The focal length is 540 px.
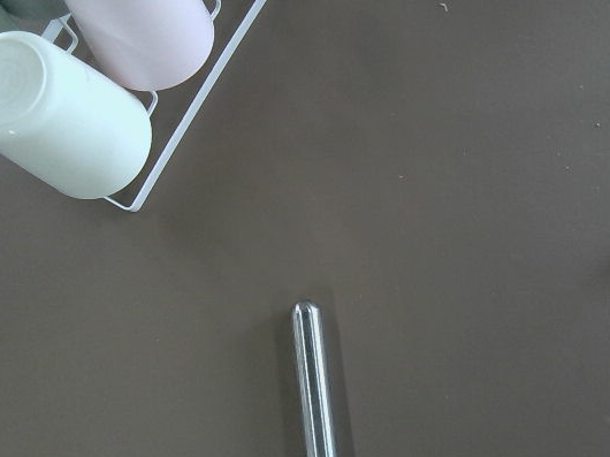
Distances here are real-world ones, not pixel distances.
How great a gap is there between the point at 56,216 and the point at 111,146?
0.492 feet

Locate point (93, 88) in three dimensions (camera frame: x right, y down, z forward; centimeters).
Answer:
(-11.0, -7.4, 28.5)

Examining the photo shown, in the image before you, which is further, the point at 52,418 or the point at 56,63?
the point at 52,418

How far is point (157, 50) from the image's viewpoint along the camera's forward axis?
305 mm

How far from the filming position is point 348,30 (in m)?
0.420

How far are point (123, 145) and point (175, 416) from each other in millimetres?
209

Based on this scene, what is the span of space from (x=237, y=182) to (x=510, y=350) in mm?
241

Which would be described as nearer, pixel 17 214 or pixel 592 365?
pixel 592 365

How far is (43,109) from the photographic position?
0.261 metres

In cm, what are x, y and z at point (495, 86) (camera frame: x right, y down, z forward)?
(14.7, -10.9, 40.9)

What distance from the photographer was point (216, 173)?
0.417 m

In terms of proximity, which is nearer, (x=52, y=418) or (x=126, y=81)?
(x=126, y=81)

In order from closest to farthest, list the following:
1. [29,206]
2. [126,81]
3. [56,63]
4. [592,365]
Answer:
[56,63], [126,81], [592,365], [29,206]

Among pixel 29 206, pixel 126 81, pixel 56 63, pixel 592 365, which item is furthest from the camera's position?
pixel 29 206

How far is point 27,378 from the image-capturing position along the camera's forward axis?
16.20 inches

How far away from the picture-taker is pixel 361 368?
397 millimetres

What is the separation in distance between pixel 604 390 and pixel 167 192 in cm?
36.0

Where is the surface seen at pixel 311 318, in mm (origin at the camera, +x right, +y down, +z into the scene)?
(5, 65, 388)

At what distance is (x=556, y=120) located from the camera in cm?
40.4

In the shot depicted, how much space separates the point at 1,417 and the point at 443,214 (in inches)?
14.47

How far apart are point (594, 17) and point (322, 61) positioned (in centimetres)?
21.4

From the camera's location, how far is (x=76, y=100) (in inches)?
10.76

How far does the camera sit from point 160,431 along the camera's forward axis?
1.318ft
